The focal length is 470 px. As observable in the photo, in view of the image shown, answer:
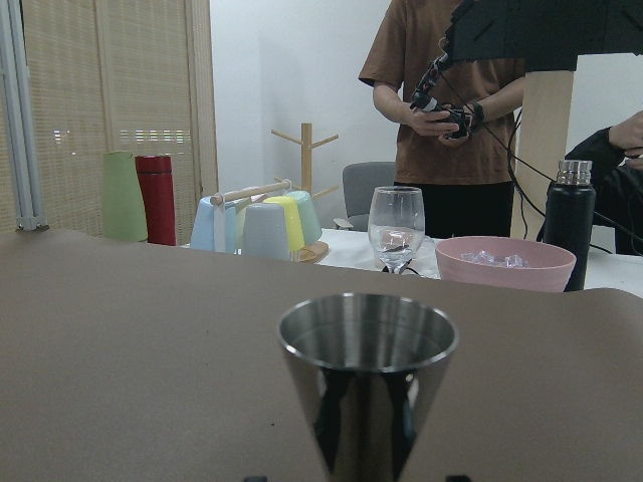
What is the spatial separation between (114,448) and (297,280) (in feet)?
0.990

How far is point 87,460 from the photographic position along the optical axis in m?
0.239

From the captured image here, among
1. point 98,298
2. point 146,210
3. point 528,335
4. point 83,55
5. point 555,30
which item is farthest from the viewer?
point 83,55

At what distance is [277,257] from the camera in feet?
2.304

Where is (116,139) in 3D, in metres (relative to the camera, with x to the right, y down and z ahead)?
(-0.690, -0.351, 1.564)

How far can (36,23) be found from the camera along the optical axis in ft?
3.976

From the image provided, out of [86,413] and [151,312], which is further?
[151,312]

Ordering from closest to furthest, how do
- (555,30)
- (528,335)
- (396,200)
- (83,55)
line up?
(528,335)
(396,200)
(555,30)
(83,55)

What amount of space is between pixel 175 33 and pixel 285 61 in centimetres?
88.6

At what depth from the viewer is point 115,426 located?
268 millimetres

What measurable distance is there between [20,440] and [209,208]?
49.5 cm

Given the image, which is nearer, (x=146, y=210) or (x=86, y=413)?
(x=86, y=413)

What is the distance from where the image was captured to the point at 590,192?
0.735 meters

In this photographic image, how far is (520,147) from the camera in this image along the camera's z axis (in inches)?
40.50

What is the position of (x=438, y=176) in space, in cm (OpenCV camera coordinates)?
(35.7, -20.7, 143.3)

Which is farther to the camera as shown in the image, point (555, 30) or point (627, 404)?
point (555, 30)

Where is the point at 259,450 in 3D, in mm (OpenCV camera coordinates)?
(-33, 110, 248)

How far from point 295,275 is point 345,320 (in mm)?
409

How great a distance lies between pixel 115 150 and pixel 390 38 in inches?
37.86

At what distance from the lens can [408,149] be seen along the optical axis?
147.6 cm

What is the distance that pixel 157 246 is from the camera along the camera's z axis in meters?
0.684

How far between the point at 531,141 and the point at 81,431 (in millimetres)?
1004

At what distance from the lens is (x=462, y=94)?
4.448 feet
